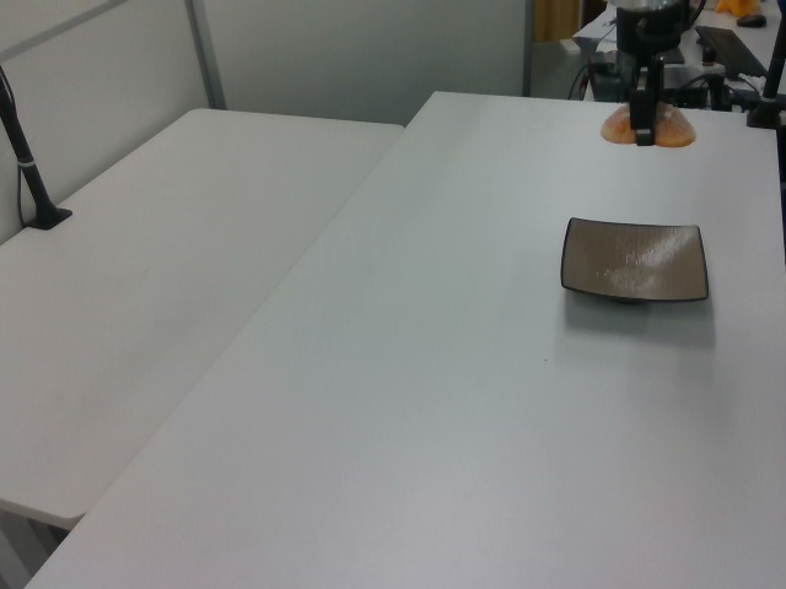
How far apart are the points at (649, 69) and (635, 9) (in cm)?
7.2
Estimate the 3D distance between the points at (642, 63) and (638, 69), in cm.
0.9
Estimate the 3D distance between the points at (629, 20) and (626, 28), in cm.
1.1
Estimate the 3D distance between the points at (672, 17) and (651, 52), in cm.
4.3
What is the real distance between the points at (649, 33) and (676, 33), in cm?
3.6
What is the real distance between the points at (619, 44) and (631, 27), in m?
0.03
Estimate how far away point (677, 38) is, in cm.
90.1
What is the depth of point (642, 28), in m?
0.89
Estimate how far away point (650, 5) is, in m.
0.88
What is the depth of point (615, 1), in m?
0.89
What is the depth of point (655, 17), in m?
0.88
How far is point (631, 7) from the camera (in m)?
0.89
